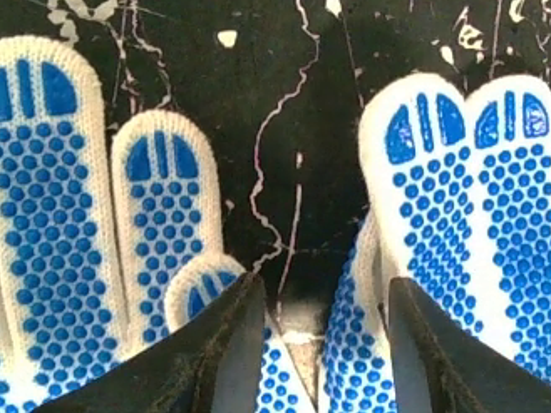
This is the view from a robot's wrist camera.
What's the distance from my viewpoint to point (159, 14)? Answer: Approx. 15.5 centimetres.
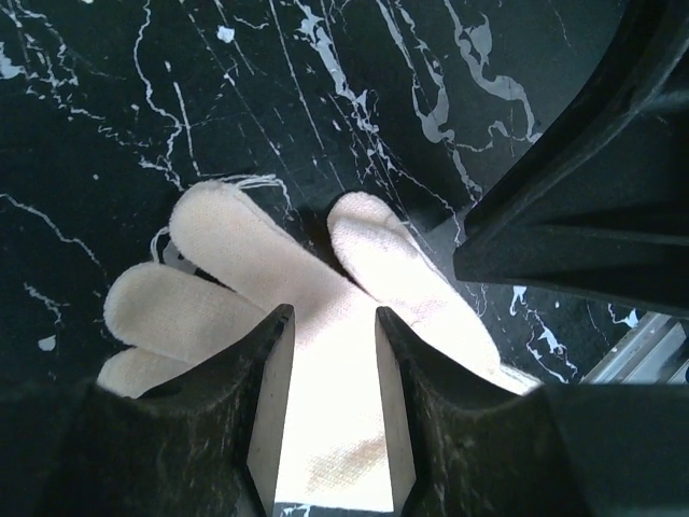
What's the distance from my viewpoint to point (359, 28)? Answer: Approx. 18.5 centimetres.
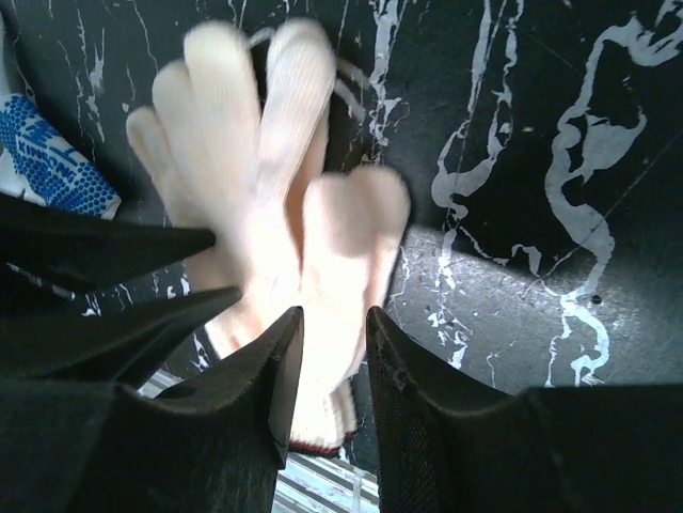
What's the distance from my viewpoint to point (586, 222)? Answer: Approx. 14.0 centimetres.
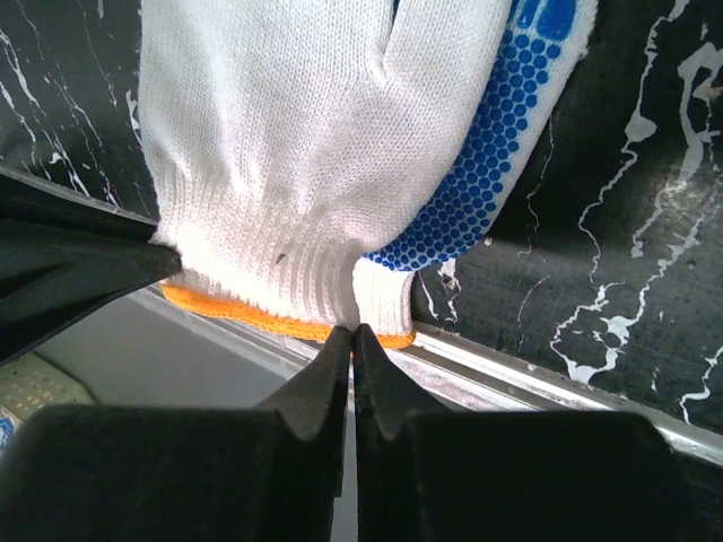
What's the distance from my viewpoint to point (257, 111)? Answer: Approx. 14.7 centimetres.
